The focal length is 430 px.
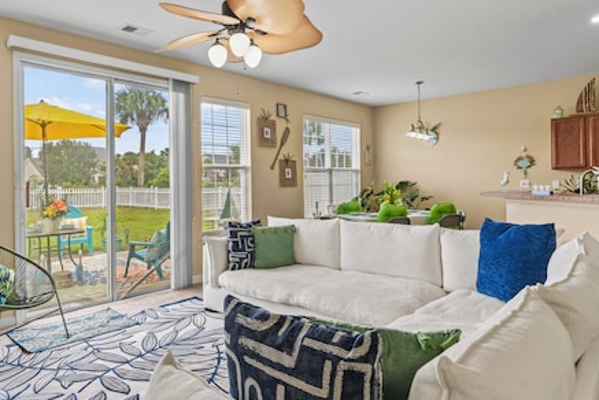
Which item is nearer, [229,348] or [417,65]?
[229,348]

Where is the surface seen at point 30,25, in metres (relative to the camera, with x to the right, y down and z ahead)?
(-2.36, -1.54, 3.46)

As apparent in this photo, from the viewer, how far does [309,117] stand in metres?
6.70

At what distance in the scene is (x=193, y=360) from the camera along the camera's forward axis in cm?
286

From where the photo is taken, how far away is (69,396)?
93.6 inches

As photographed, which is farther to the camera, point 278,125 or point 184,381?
point 278,125

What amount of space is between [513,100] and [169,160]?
17.3ft

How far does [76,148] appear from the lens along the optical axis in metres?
3.88

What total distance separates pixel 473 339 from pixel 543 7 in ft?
12.1

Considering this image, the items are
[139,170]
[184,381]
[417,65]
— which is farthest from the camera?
[417,65]

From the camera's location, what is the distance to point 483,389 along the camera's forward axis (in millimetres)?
830

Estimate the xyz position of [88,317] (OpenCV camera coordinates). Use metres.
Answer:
(-1.89, 1.05, 3.70)

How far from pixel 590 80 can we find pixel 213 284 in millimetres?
5830

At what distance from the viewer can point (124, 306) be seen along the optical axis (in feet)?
13.3

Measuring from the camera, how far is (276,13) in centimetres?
249

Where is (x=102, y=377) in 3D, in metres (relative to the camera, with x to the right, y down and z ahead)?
(-1.23, 1.10, 2.61)

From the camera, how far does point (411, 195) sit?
789 centimetres

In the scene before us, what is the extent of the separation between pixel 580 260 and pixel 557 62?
4.61 meters

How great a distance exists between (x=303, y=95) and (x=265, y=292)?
13.2 ft

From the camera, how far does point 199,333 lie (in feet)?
11.0

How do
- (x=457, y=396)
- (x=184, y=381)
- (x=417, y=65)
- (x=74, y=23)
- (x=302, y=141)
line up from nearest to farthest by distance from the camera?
(x=457, y=396) → (x=184, y=381) → (x=74, y=23) → (x=417, y=65) → (x=302, y=141)

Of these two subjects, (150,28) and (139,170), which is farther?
(139,170)

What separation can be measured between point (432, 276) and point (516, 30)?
103 inches
